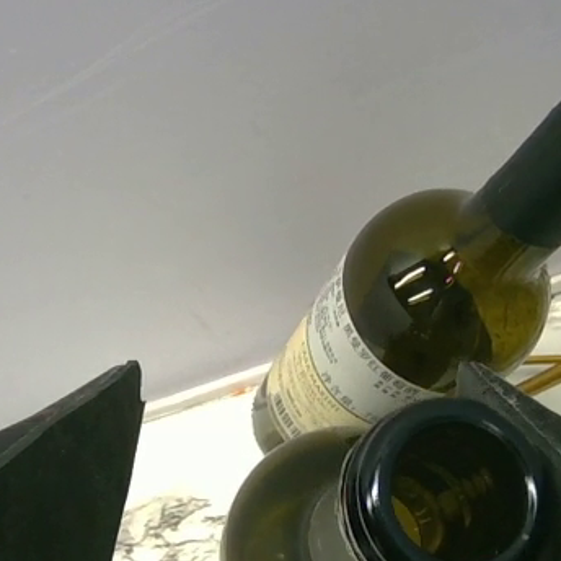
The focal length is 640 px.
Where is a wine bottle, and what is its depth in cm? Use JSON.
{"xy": [441, 286], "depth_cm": 20.4}
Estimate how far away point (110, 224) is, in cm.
33.7
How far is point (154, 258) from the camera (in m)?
0.362
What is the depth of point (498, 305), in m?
0.202
